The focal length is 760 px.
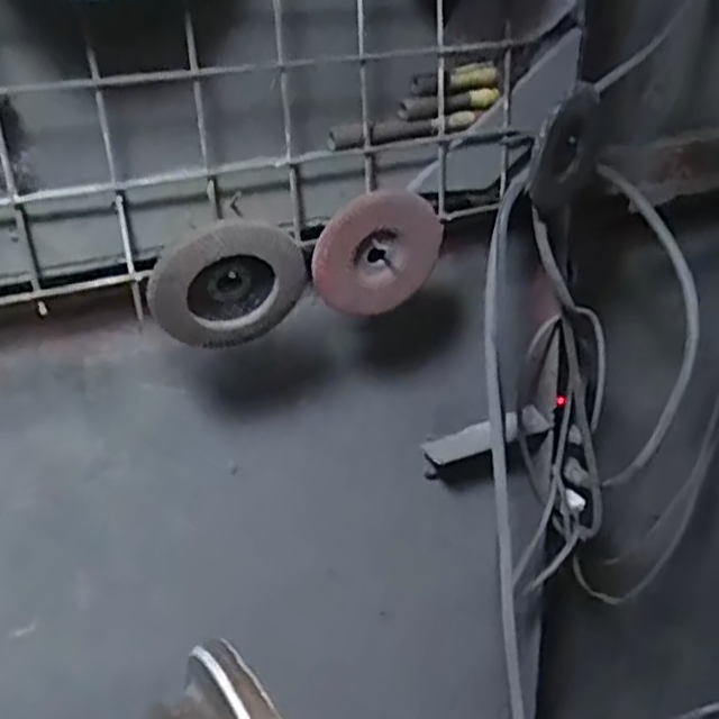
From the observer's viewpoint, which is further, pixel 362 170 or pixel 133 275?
pixel 362 170

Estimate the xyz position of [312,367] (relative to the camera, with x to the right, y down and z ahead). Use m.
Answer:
(-0.036, 0.007, 0.597)

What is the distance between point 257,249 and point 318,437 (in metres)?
0.219

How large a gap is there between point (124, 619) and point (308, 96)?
1.416ft

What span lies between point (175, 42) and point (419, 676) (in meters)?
0.634

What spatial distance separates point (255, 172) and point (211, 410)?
193 mm

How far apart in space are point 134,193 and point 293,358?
0.180 m

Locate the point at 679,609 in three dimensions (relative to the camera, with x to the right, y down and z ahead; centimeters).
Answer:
(45.5, 35.6, 108.6)

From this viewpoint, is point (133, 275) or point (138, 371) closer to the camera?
point (133, 275)

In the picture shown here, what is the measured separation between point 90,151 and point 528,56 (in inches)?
12.12

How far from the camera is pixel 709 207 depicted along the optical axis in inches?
28.45

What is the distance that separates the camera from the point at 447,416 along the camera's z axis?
2.218 feet

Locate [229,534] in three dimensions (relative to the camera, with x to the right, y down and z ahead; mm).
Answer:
(-110, 148, 646)

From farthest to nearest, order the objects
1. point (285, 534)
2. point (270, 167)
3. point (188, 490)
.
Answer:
1. point (285, 534)
2. point (188, 490)
3. point (270, 167)

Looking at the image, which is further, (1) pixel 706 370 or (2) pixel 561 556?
(1) pixel 706 370

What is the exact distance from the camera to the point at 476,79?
1.695ft

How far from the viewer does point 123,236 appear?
45.6 centimetres

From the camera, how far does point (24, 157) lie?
0.428 metres

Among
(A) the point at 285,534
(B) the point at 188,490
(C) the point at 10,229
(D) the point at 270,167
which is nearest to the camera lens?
(C) the point at 10,229

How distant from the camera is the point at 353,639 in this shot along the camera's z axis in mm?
746

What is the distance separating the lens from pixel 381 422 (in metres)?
0.653

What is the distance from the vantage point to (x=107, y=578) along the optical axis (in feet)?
1.940

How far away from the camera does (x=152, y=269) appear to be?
18.25 inches
